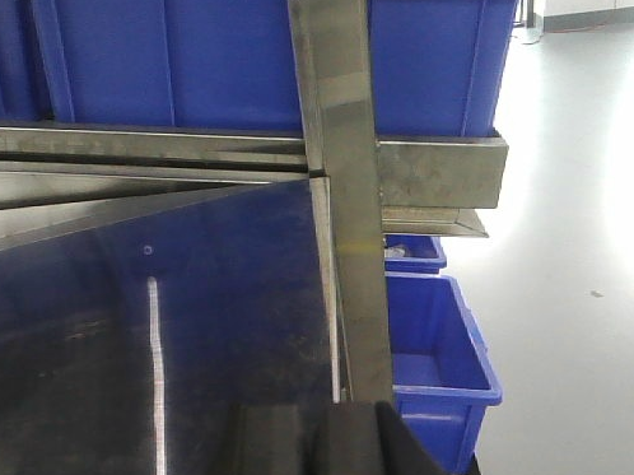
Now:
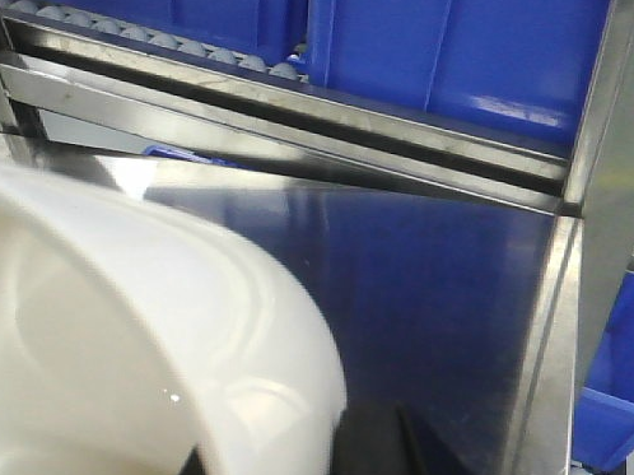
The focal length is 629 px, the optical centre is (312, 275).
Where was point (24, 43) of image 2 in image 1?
out of view
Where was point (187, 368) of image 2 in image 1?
out of view
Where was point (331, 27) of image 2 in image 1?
[65, 65]
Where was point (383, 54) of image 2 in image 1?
[121, 81]
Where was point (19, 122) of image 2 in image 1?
out of view
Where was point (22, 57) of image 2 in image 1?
out of view
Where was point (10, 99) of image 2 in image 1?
out of view
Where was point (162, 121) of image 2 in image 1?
out of view
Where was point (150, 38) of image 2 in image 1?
out of view
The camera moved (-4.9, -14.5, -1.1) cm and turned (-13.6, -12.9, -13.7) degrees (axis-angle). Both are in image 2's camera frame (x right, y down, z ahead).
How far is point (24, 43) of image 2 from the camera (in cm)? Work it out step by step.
Same point in image 1: out of view, so can't triangulate
Estimated depth ≈ 64.7 cm
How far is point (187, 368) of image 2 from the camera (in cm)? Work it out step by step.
Same point in image 1: out of view, so can't triangulate
Estimated depth ≈ 8.3 cm
